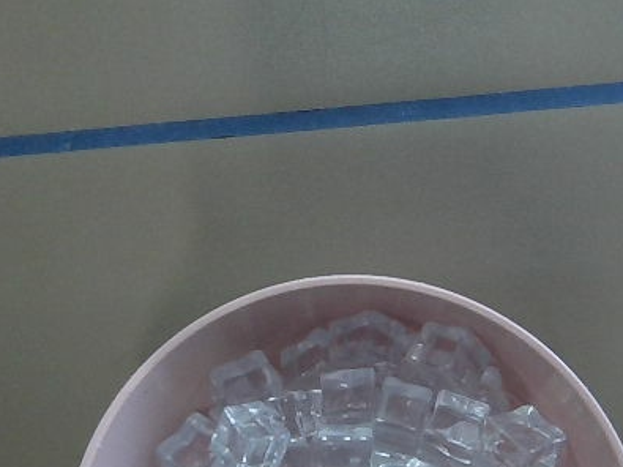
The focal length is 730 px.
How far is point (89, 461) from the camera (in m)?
0.257
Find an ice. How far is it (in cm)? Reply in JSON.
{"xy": [246, 379], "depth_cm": 30.7}
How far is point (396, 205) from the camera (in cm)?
35.3
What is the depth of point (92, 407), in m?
0.357
